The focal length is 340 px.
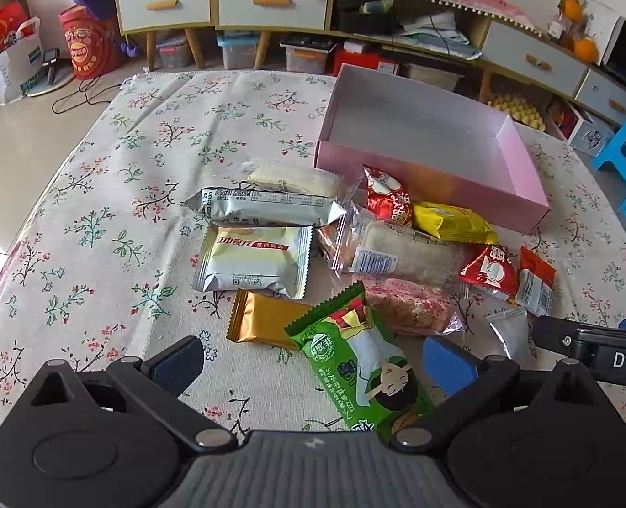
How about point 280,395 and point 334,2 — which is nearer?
point 280,395

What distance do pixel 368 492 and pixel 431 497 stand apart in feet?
0.035

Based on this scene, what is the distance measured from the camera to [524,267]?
0.906 feet

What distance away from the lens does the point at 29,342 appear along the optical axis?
0.206 m

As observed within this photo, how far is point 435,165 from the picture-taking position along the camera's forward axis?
372 millimetres

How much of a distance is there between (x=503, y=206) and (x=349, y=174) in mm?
162

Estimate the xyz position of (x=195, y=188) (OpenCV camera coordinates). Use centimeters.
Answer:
(-11.4, -6.4, 31.4)

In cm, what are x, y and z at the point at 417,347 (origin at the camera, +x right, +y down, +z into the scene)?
(7.8, 7.0, 24.0)

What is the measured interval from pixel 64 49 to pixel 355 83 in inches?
59.61

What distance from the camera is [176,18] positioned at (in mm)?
914

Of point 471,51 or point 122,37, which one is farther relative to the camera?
point 122,37

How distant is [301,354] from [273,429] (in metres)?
0.057

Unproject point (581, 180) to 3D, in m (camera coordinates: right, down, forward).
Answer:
(0.440, -0.122, 0.420)

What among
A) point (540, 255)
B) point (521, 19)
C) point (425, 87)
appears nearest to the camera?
point (540, 255)

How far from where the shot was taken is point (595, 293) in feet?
0.957

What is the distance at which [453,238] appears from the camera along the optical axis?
0.821ft

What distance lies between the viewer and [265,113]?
1.300ft

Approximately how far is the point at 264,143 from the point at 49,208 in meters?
0.253

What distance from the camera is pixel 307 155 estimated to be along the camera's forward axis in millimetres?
353

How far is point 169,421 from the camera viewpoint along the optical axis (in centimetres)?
6.3

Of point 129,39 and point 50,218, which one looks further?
point 129,39

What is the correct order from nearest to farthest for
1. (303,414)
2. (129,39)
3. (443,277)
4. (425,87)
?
(303,414) → (443,277) → (425,87) → (129,39)

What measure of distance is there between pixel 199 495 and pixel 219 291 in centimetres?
22.0
